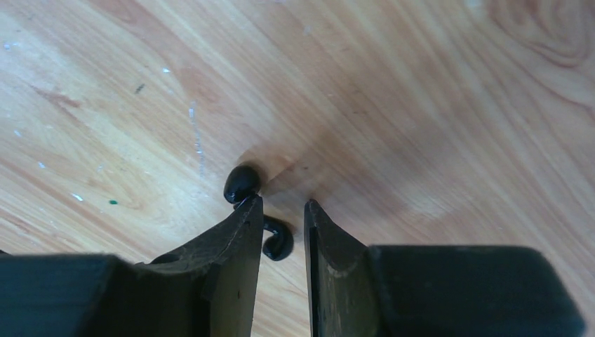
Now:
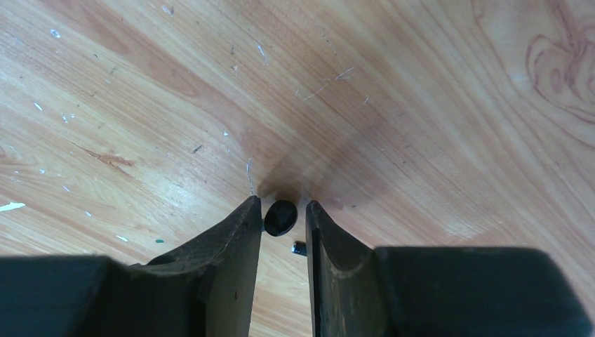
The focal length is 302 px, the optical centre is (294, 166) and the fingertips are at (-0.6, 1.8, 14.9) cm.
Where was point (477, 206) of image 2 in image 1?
[441, 175]
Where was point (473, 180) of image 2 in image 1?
[433, 140]
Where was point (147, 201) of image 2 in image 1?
[97, 152]
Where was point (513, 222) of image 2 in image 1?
[485, 199]
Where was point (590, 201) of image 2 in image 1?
[570, 175]
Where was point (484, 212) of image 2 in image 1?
[450, 183]
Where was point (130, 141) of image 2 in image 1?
[73, 76]
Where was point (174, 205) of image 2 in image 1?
[123, 158]
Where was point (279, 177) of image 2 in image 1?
[225, 127]
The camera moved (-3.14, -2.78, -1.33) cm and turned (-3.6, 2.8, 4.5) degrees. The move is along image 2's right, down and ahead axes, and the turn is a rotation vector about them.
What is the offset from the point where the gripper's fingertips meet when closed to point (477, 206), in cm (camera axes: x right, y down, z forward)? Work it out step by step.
Match in image 1: (441, 175)
Lens distortion: small
Corrected for the turn = (441, 175) rotated by (3.6, -2.8, -4.5) degrees = (423, 145)
Shift in y = 145 − 206 = -61 px
Pixels from centre = 145 − 166 = -21 px
Depth = (focal length × move down − pixels from centre × move ahead) ÷ shift = (302 × (-2.78) − (-21) × (-1.33)) ÷ (-61) = (-839.56 − 27.93) ÷ (-61) = -867.49 ÷ (-61) = 14.2 cm
Right of the camera = (x − centre x) × depth ÷ focal length = (477 − 294) × 14.2 ÷ 302 = 8.6 cm
Down from the camera = (y − centre y) × depth ÷ focal length = (206 − 166) × 14.2 ÷ 302 = 1.9 cm
From the fingertips = (right, down, depth) − fingertips = (8.6, 1.9, 14.2) − (-0.6, 1.8, 14.9) = (9.2, 0.1, -0.7) cm
Is that point where the fingertips would close? no
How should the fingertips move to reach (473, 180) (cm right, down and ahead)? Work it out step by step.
Match in image 1: (433, 140)
Lens distortion: small
Corrected for the turn = (433, 140) rotated by (3.6, -2.8, -4.5) degrees = (413, 111)
Shift in y = 111 − 180 = -69 px
Pixels from centre = 111 − 166 = -55 px
Depth = (focal length × move down − pixels from centre × move ahead) ÷ shift = (302 × (-2.78) − (-55) × (-1.33)) ÷ (-69) = (-839.56 − 73.15) ÷ (-69) = -912.71 ÷ (-69) = 13.2 cm
Right of the camera = (x − centre x) × depth ÷ focal length = (473 − 294) × 13.2 ÷ 302 = 7.8 cm
Down from the camera = (y − centre y) × depth ÷ focal length = (180 − 166) × 13.2 ÷ 302 = 0.6 cm
From the fingertips = (right, down, depth) − fingertips = (7.8, 0.6, 13.2) − (-0.6, 1.8, 14.9) = (8.4, -1.2, -1.7) cm
Is that point where the fingertips would close? no
